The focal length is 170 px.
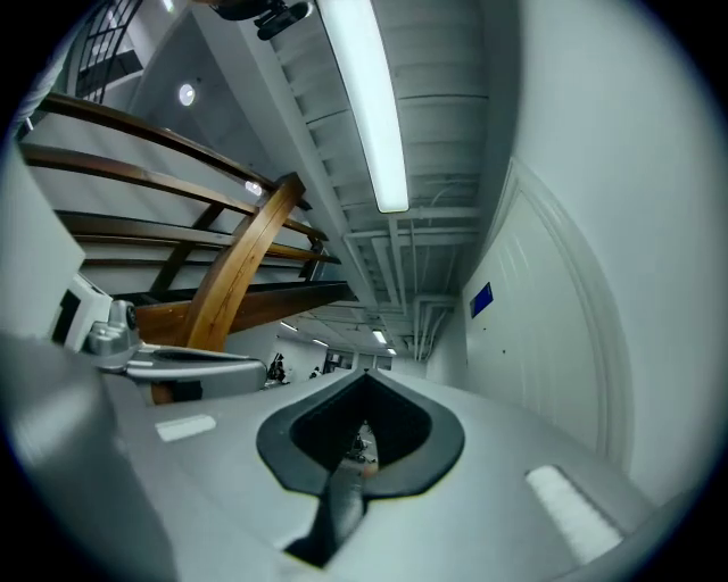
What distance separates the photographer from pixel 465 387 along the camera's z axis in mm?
1229

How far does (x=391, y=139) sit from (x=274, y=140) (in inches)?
26.05

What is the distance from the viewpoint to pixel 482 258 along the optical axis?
896mm

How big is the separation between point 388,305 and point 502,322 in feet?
5.89

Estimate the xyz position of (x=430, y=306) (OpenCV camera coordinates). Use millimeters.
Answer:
(731, 223, 1964)

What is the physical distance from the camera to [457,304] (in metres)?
1.77

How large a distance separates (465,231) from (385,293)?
1569 mm

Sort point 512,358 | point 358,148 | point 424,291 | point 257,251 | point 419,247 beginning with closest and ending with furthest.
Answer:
point 512,358
point 257,251
point 358,148
point 419,247
point 424,291

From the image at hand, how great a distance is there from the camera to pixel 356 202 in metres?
1.27

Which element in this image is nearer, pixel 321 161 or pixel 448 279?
pixel 321 161

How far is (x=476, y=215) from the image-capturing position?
0.91 m

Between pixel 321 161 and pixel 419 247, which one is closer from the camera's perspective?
pixel 321 161

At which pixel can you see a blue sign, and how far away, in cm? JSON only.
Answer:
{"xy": [481, 299], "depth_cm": 88.2}

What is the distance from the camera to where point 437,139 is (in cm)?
77.3

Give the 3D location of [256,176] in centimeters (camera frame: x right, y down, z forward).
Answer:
(-54.8, -54.1, 66.0)

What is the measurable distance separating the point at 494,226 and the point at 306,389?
1.02 metres

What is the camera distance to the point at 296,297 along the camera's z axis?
1.18 metres

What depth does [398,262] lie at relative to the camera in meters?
1.41
